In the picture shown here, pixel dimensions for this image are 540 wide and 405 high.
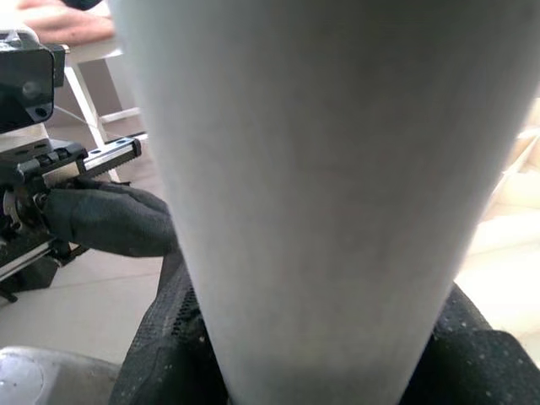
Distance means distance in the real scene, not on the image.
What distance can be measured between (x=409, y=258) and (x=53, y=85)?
0.622 feet

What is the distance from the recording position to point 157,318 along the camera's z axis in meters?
0.062

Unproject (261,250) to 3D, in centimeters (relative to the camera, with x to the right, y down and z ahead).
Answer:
(-0.1, 0.7, 4.8)

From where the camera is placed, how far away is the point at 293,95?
0.036 metres

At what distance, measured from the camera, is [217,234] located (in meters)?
0.049

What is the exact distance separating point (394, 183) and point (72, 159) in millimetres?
175

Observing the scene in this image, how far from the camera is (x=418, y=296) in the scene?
0.054 meters

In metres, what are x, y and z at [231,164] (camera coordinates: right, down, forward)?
(-0.004, -0.004, 0.042)

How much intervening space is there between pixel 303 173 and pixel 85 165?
0.583 feet

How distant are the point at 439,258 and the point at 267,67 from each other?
0.038 m

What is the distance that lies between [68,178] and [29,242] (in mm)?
35

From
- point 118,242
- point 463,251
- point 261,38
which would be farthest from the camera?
point 118,242

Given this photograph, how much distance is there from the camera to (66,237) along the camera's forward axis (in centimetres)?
15.4

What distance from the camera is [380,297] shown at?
5.2 centimetres

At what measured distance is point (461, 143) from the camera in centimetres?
4.0

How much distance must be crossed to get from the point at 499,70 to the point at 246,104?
0.027 metres

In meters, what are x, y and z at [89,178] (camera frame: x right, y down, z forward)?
(-0.094, -0.011, 0.179)

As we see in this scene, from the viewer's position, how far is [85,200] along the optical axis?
15.4cm

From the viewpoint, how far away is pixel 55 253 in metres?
0.160

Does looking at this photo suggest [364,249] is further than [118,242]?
No

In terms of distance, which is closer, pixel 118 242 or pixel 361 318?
pixel 361 318

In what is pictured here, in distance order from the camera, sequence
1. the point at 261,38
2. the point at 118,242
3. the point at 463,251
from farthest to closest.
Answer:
the point at 118,242, the point at 463,251, the point at 261,38

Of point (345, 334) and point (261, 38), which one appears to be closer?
point (261, 38)
